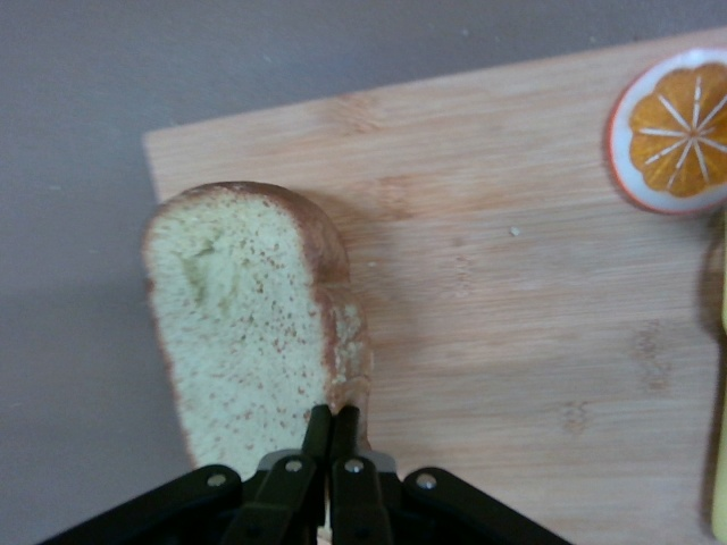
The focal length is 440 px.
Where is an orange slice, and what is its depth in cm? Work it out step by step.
Pixel: (667, 139)
Endpoints: (667, 59), (667, 211)
Apparent size = 211 − 59 = 152 px
True size ≈ 5.6 cm
Depth = focal length × true size / apparent size = 440 × 5.6 / 152 = 16.2 cm
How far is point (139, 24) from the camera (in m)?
0.197
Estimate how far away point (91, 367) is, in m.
0.249
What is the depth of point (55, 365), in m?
0.252
